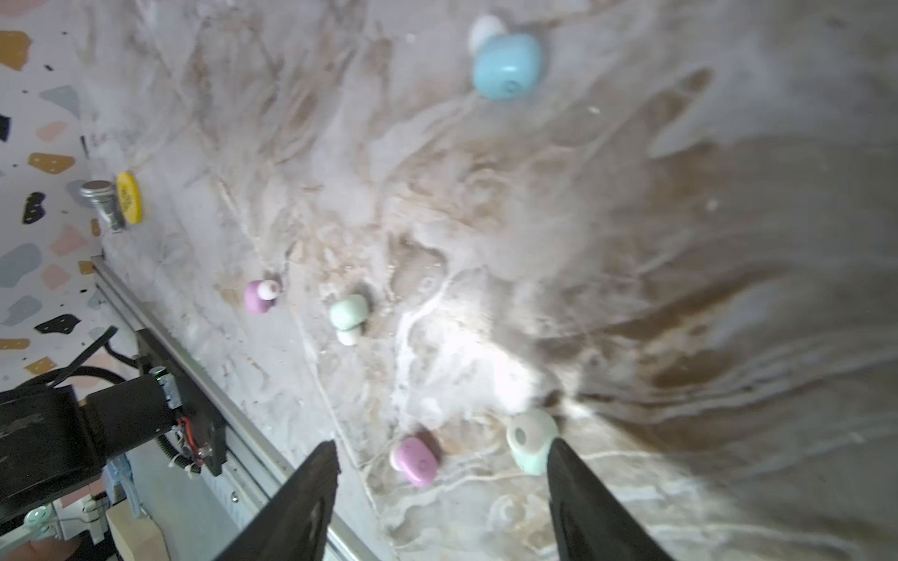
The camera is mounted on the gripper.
Which direction on screen, down or up, brings the light blue earbud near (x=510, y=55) to the pink case near (x=413, y=458)? Answer: down
If the light blue earbud were pushed to the pink case near (x=413, y=458), would it move closer to the viewer or farther from the viewer? Answer: farther
Is the light blue earbud narrow enough for gripper fingers that max out at 1 cm? True or false? Answer: false
